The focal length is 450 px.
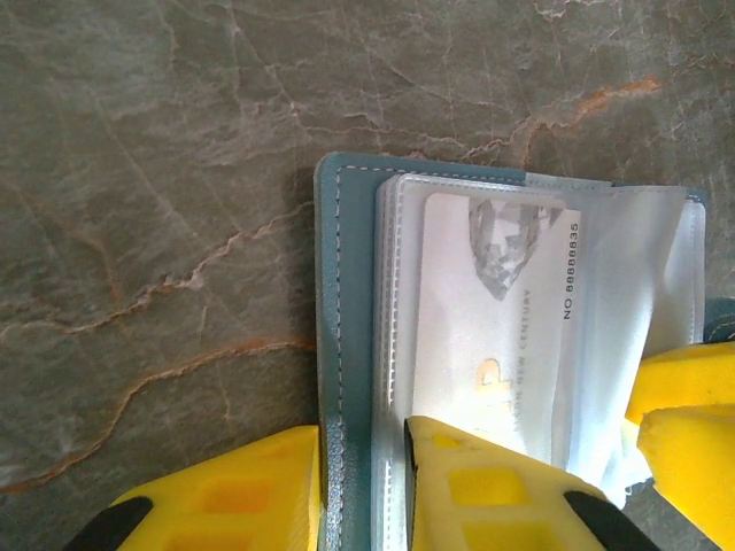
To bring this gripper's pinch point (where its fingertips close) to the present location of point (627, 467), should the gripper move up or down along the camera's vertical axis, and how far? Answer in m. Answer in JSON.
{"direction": "down", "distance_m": 0.025}

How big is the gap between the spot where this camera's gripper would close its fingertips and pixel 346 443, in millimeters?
5

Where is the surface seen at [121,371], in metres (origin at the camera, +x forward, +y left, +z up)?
(0.075, 0.040, -0.016)

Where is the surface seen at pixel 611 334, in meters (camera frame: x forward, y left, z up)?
(0.125, -0.070, -0.016)

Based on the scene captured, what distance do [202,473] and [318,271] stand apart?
0.133ft

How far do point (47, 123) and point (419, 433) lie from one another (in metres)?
0.080

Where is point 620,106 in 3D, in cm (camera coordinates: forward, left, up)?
(15.1, -8.7, 5.8)

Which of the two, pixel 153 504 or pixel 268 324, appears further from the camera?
pixel 268 324

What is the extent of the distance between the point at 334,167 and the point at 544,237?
5.4cm

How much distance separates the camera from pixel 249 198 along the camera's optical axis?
8.6cm

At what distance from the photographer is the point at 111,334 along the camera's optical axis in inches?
2.93

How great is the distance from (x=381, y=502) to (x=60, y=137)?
0.090 metres

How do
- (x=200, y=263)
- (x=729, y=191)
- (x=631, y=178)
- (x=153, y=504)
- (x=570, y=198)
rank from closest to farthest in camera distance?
(x=153, y=504), (x=200, y=263), (x=570, y=198), (x=631, y=178), (x=729, y=191)

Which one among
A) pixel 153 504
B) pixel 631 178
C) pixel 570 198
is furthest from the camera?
pixel 631 178

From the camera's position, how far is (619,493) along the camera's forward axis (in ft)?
0.457

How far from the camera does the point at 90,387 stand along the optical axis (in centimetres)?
7.3

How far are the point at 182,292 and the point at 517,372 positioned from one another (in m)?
0.078

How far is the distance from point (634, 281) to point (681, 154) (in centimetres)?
8.4

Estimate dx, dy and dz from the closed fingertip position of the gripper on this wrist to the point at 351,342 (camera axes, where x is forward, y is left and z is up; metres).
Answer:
(-0.003, 0.003, 0.021)

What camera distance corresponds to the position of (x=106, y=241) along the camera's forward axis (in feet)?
0.242

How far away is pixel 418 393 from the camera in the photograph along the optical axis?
95 mm

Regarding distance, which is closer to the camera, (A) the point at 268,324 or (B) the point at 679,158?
(A) the point at 268,324

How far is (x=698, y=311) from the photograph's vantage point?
0.516ft

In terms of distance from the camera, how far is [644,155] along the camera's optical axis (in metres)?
0.160

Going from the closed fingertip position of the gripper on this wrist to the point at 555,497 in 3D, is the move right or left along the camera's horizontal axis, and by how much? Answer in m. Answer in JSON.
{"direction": "right", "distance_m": 0.025}

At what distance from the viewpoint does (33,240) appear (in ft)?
0.225
